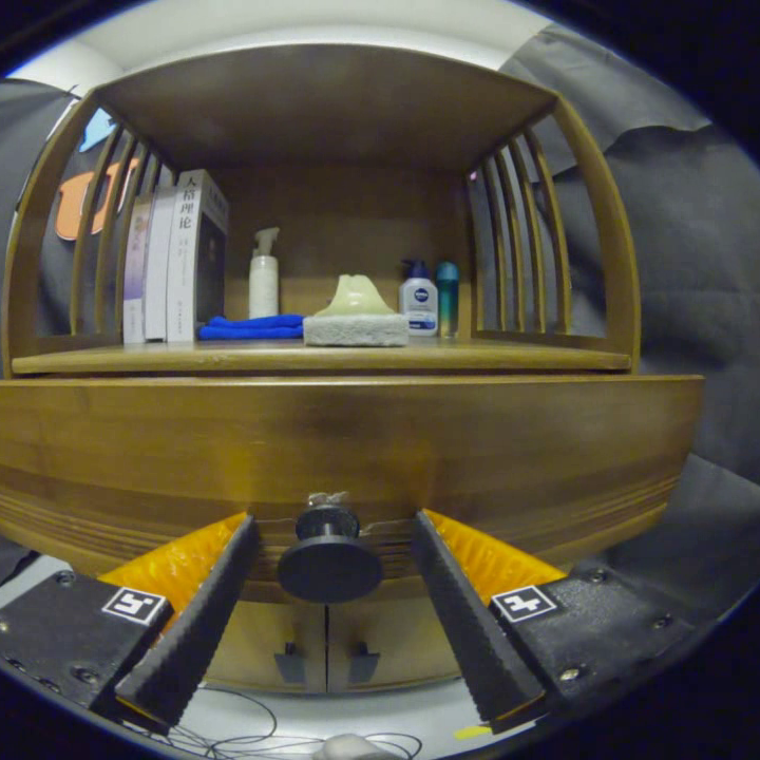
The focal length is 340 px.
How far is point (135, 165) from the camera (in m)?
0.31
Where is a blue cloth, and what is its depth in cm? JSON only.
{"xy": [281, 325], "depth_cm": 40.0}
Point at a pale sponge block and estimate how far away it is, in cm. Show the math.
Pixel: (352, 328)
Opposite edges: (304, 329), (407, 329)
Size in the image = 407 - 304 = 103 px
Actual size ≈ 6.4 cm
Distance = focal length × actual size / size in the image = 340 × 6.4 / 103 = 21.1 cm
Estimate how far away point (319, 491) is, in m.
0.15
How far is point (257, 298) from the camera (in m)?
0.48
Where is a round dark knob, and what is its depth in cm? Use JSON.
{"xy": [328, 563], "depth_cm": 11.1}
